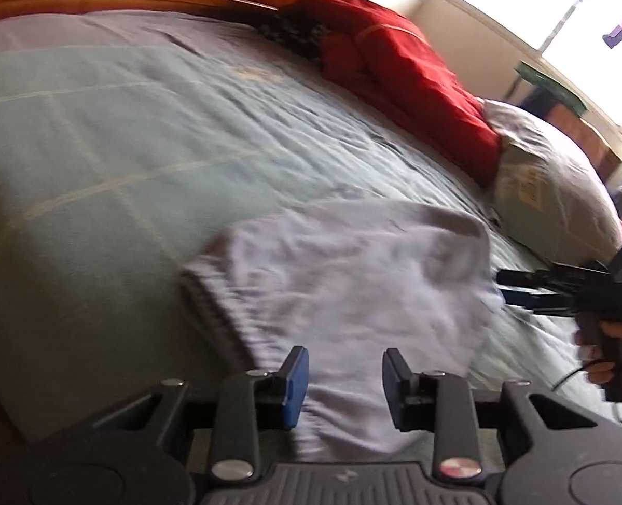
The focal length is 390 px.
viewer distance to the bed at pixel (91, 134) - 11.1 inches
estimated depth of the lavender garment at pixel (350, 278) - 10.7 inches
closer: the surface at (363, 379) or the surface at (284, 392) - the surface at (284, 392)
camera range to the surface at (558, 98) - 60.2 inches
